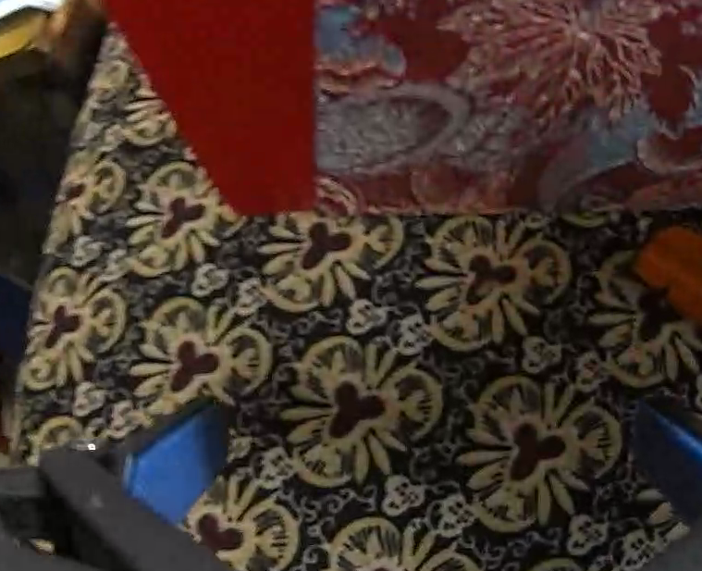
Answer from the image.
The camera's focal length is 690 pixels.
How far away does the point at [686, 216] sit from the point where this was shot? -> 17.8 cm.
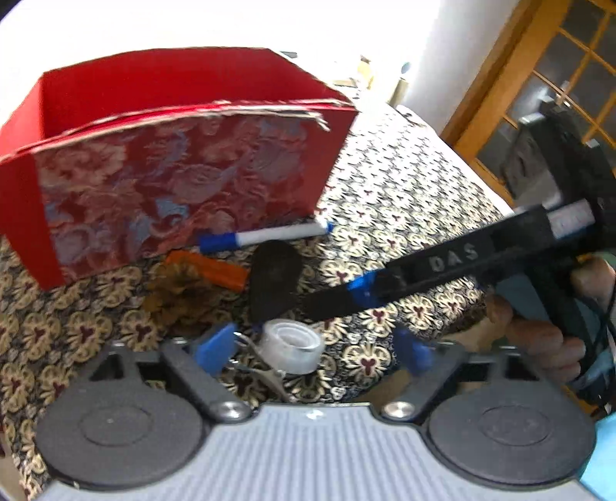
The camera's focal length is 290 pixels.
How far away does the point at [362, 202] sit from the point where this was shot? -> 33.8 cm.
